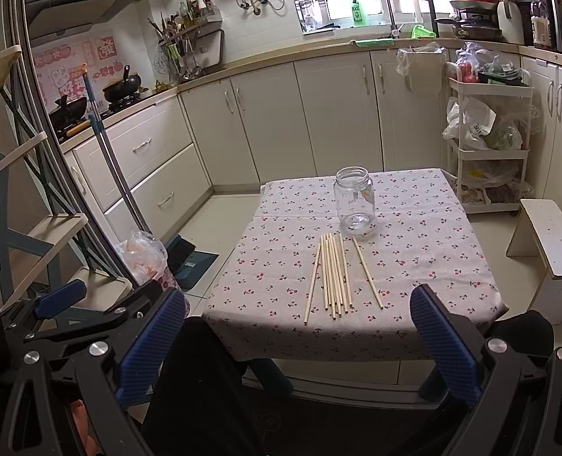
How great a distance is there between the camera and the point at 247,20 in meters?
1.52

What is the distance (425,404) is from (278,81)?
1458 millimetres

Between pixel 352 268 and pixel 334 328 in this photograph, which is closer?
pixel 334 328

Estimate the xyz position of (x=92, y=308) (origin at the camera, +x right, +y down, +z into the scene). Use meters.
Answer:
(-0.376, 0.164, 0.443)

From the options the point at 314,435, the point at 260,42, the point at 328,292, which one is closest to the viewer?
the point at 328,292

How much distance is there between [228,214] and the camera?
1.63 m

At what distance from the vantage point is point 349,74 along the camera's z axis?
3.649 feet

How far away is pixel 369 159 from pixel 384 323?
1.14 m

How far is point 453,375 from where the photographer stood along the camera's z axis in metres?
0.07

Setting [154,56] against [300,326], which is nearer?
[300,326]

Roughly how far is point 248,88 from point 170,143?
551 millimetres

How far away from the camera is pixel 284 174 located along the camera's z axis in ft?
5.28

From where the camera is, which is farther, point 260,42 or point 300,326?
point 260,42

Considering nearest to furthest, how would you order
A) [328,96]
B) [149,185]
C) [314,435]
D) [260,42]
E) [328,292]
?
[328,292] < [314,435] < [328,96] < [149,185] < [260,42]

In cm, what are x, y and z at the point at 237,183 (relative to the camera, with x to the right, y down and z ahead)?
(-28.3, -28.5, 177.2)

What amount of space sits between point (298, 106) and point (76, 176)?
1.11 m

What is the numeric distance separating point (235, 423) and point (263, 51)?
1.99m

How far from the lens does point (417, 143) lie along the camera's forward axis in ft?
3.91

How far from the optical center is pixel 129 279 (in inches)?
28.13

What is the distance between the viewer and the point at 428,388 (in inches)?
21.67

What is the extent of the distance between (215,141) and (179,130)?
23.9cm

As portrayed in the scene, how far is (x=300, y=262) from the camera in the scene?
539mm

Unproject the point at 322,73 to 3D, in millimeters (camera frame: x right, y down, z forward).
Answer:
(189, -730, 1153)
